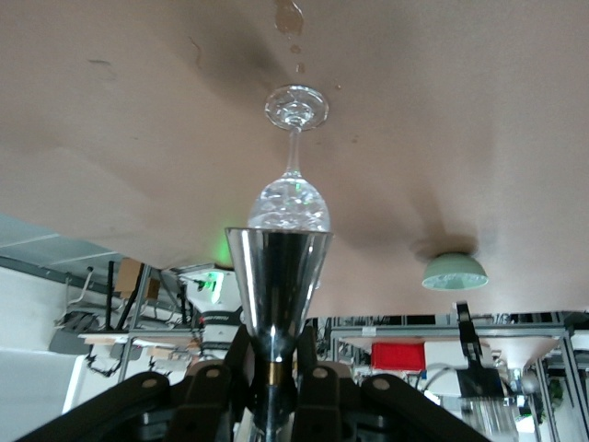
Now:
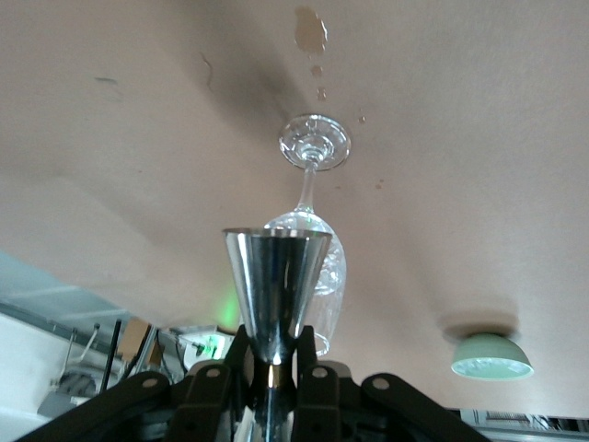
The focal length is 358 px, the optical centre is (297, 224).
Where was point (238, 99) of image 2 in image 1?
[226, 75]
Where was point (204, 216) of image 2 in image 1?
[198, 173]
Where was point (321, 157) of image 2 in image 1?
[303, 120]
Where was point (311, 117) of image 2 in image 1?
[292, 87]
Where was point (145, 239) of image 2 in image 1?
[144, 196]
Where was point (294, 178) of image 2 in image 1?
[279, 137]
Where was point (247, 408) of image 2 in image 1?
moved
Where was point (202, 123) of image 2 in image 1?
[193, 96]
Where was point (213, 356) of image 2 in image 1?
[213, 293]
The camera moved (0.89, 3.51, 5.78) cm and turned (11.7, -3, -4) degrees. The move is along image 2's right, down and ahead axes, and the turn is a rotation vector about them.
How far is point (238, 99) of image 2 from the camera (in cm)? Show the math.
Match in image 1: (226, 75)
Lens distortion: small
Corrected for the turn = (226, 75) rotated by (-11.7, 3, 4) degrees = (256, 152)
Parallax in y = 152 - 99 = 53 px
Pixels from centre = 152 - 224 = -72 px
Depth = (focal length * move down - pixels from centre * move ahead) / parallax = (358 * 3.51 - (-72) * 5.78) / 53 = (1256.58 - (-416.16)) / 53 = 1672.74 / 53 = 31.6 cm
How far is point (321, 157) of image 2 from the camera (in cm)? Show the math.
Match in image 1: (303, 120)
Lens distortion: small
Corrected for the turn = (303, 120) rotated by (-11.7, 3, 4) degrees = (326, 197)
Parallax in y = 197 - 157 = 40 px
Pixels from centre = 197 - 224 = -27 px
Depth = (focal length * move down - pixels from centre * move ahead) / parallax = (358 * 3.51 - (-27) * 5.78) / 40 = (1256.58 - (-156.06)) / 40 = 1412.64 / 40 = 35.3 cm
